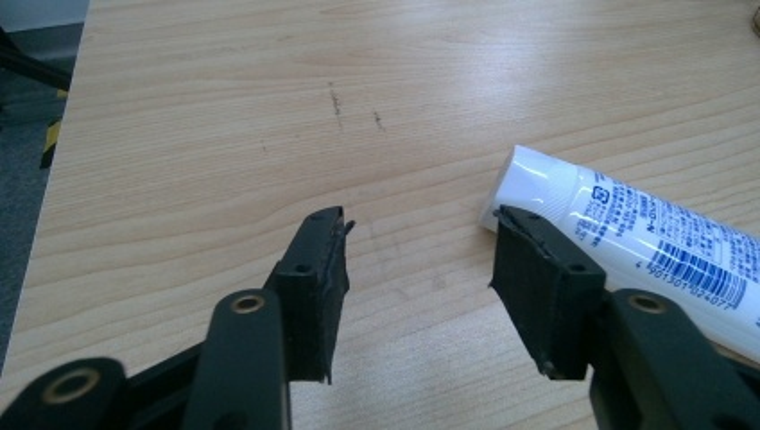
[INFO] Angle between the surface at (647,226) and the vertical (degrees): 73
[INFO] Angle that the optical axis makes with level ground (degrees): 56
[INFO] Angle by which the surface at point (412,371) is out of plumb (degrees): 90
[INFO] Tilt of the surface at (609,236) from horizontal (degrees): 39
